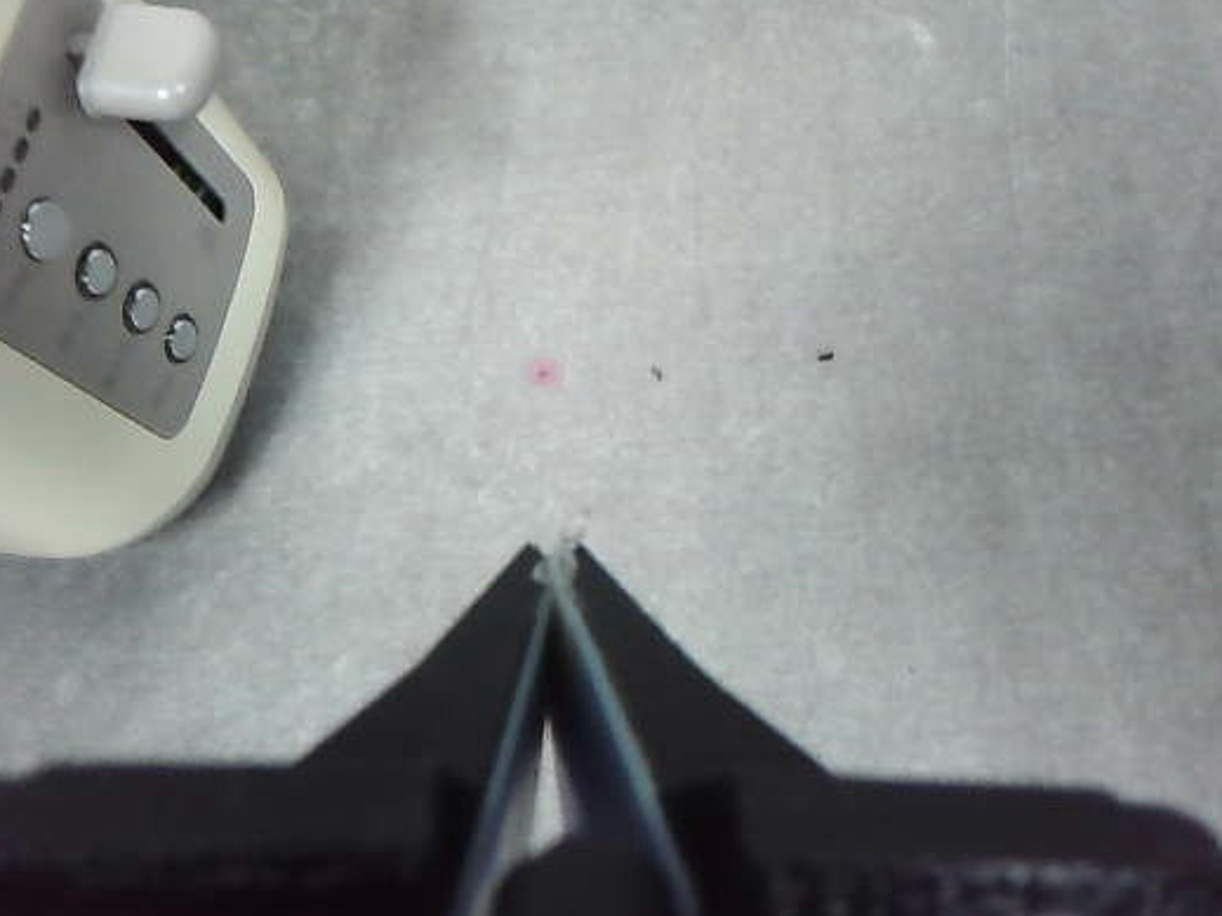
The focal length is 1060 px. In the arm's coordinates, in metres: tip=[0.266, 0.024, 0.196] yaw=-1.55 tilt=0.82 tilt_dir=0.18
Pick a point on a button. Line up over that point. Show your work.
Button: at (45, 231)
Where the gripper would land: (673, 726)
Error right in the image ~ -0.126 m
Error up in the image ~ 0.091 m
Image right, in the arm's axes = (cos(yaw), sin(yaw)) = (cos(-1.55), sin(-1.55)) = (0.021, -1.000)
Image up, in the arm's axes = (-sin(yaw), cos(yaw)) = (1.000, 0.021)
Move = error right * image right + error up * image up = -0.126 * (0.021, -1.000) + 0.091 * (1.000, 0.021) = (0.088, 0.128) m
Target = tip + move = (0.266, 0.024) + (0.088, 0.128) = (0.354, 0.152) m
Distance to move = sqrt(0.088**2 + 0.128**2) = 0.155 m
Lined up before moving (within 0.02 m)? 0.155 >= 0.02, so no
